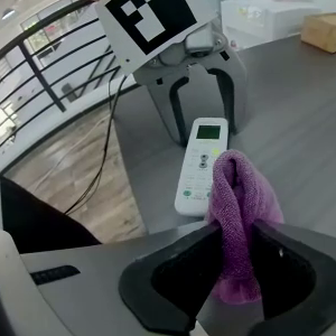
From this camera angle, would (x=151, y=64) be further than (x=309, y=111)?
No

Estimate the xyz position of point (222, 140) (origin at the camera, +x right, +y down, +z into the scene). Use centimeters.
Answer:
(6.5, -3.3, 19.9)

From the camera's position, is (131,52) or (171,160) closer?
(131,52)

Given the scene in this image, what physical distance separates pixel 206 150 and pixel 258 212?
0.377 ft

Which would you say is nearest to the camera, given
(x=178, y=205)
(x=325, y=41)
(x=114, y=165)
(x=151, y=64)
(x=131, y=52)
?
(x=131, y=52)

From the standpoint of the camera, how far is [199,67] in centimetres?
34.7

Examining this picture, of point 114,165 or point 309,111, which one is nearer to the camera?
point 309,111

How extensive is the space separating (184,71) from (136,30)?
0.068 metres

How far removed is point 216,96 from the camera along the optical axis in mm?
275

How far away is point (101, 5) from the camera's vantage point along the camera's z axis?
0.308ft

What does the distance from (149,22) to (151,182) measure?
0.178 m

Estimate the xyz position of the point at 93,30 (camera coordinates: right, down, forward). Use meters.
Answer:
(-1.225, -1.812, 2.028)

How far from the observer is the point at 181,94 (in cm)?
31.2

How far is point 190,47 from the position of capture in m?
0.120

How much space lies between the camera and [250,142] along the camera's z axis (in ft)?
0.678

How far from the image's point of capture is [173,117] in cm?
20.3

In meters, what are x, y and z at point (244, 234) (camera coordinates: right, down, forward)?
(0.044, 0.044, 0.097)

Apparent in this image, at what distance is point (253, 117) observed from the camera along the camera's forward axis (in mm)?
225

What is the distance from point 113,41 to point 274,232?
17.5cm

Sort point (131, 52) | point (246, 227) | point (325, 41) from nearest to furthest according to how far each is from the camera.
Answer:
point (246, 227) → point (131, 52) → point (325, 41)

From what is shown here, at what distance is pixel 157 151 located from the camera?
0.833 ft

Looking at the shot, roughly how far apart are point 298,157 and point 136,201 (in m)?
0.215

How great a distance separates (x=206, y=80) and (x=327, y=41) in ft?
1.195
